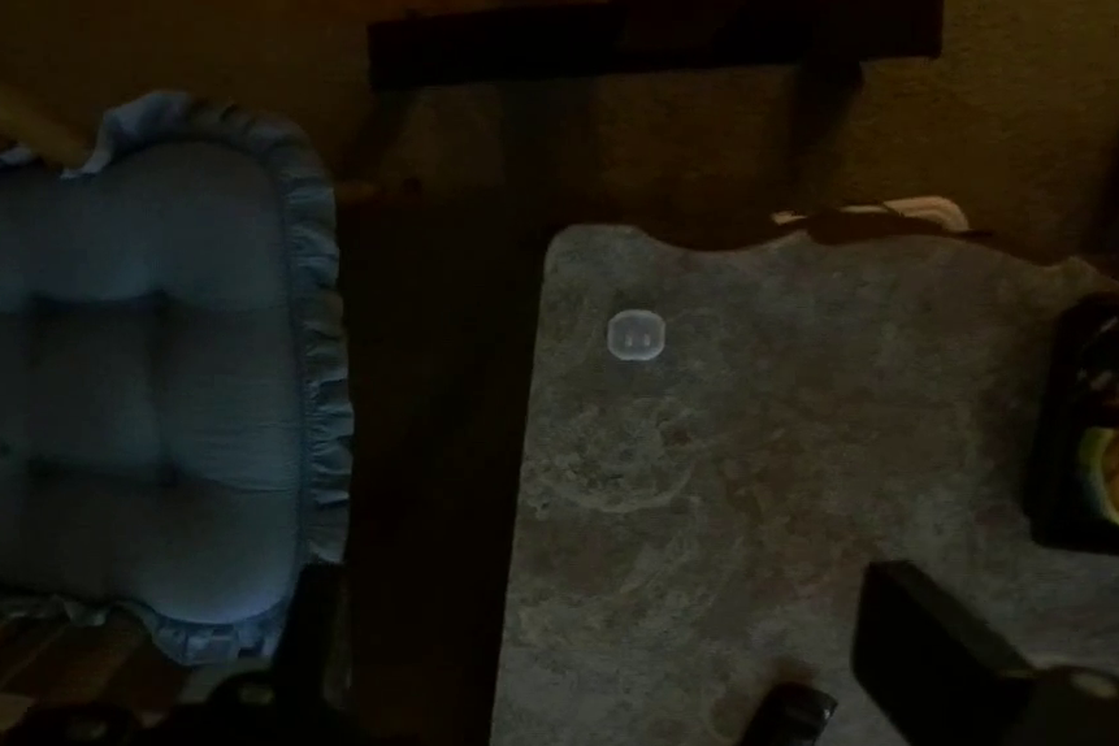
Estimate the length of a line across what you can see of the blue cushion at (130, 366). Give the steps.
Physical size ~ 46.9 cm
Opposite edges: (109, 111), (153, 640)
Size in the image = sqrt((153 - 109)**2 + (640 - 111)**2) = 531 px
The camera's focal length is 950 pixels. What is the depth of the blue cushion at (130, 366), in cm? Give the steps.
Distance from the camera = focal length * physical size / size in the image = 950 * 46.9 / 531 = 83.9 cm
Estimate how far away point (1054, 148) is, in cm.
115.7
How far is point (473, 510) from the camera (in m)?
1.328
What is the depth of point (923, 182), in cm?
117.9
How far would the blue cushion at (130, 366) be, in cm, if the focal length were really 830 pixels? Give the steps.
Distance from the camera = focal length * physical size / size in the image = 830 * 46.9 / 531 = 73.3 cm
